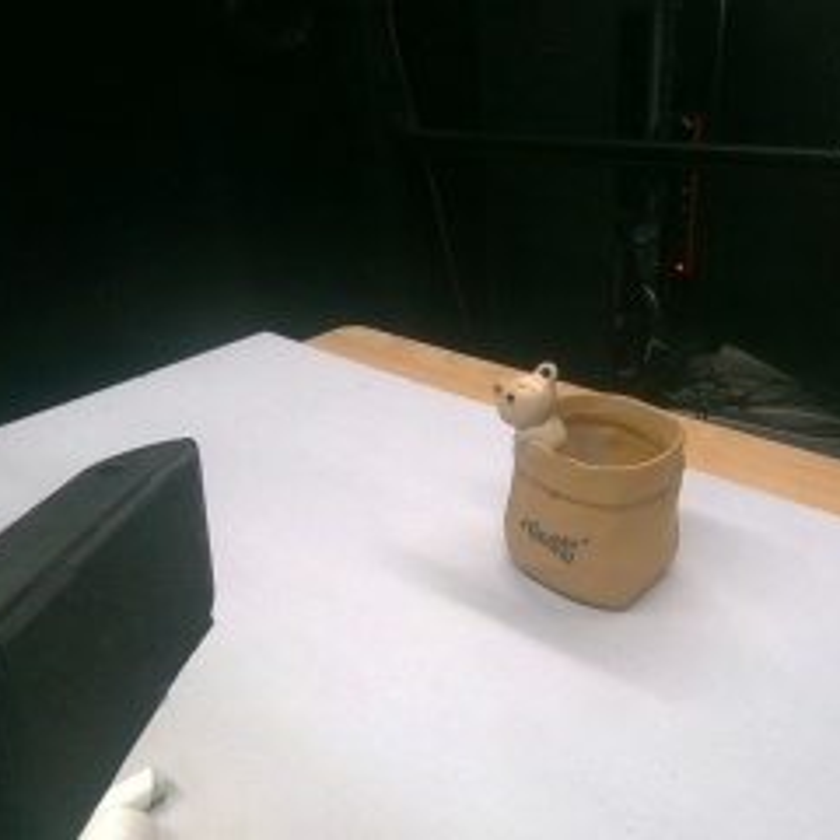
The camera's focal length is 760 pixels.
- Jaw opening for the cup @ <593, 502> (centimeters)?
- About 7.5 cm.
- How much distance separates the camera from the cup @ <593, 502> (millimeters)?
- Roughly 326 mm from the viewpoint.
